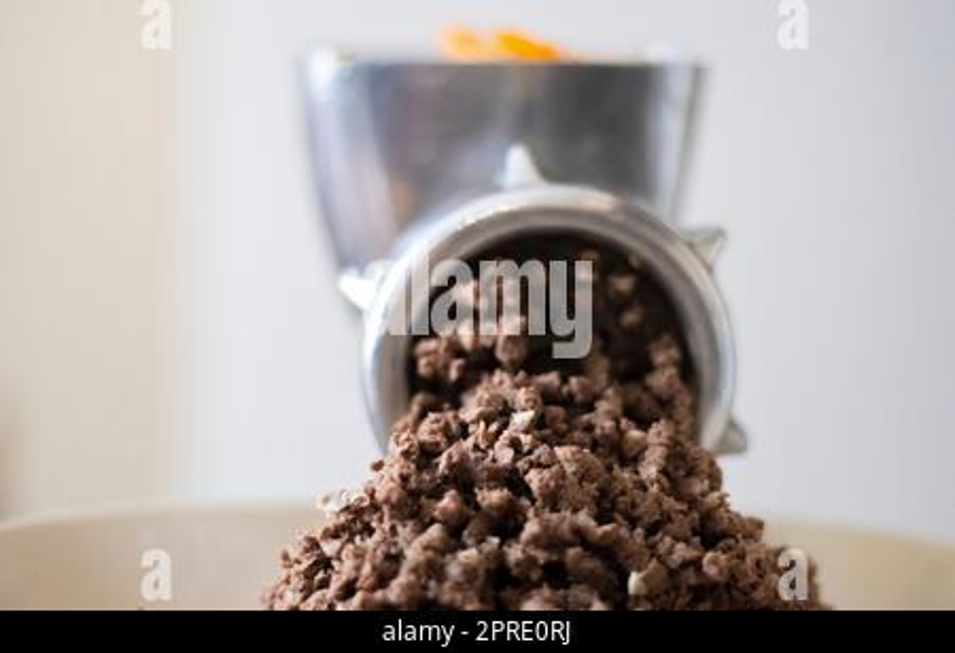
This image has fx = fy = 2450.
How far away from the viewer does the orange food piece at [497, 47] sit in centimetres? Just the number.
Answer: 57.2
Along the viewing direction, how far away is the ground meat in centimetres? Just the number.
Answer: 41.8
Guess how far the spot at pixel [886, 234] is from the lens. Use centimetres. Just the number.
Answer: 73.1
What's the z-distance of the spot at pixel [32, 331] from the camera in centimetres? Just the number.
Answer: 74.9
